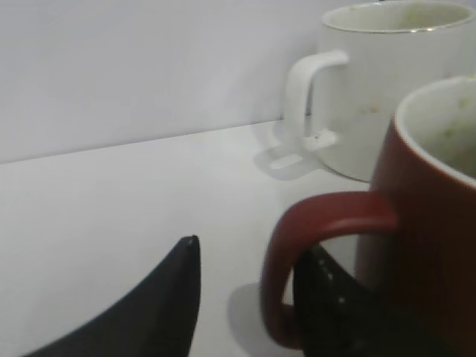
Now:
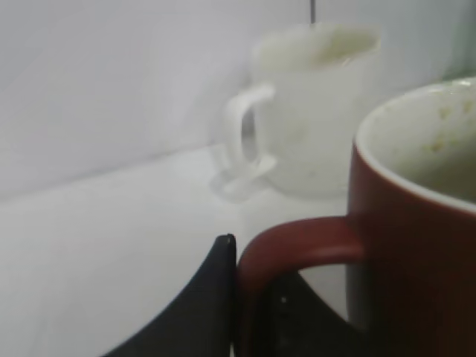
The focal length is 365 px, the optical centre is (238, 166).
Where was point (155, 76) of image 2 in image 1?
[209, 40]
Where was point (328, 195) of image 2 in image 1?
hidden
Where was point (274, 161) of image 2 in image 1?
[333, 137]
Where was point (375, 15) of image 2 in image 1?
[450, 0]
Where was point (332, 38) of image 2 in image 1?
[408, 13]
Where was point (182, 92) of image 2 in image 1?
[234, 62]
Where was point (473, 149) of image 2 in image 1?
out of view
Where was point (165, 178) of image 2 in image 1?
[206, 150]
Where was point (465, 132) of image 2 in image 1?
out of view
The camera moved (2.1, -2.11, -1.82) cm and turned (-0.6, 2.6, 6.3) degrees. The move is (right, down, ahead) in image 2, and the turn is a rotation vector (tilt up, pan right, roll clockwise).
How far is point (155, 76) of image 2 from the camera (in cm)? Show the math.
In image 1: (209, 40)
Lens distortion: small
Without the rotation = (209, 40) rotated by (0.6, -2.6, -6.3) degrees = (178, 40)
Disparity in y = 40 - 76 = -36 px
Pixels from centre = 40 - 166 = -126 px
Depth = (focal length * move down - pixels from centre * move ahead) / disparity = (365 * (-2.11) - (-126) * (-1.82)) / (-36) = (-770.15 - 229.32) / (-36) = -999.47 / (-36) = 27.8 cm
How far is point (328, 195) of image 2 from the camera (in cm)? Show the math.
In image 1: hidden, so can't triangulate
Estimated depth ≈ 24.4 cm
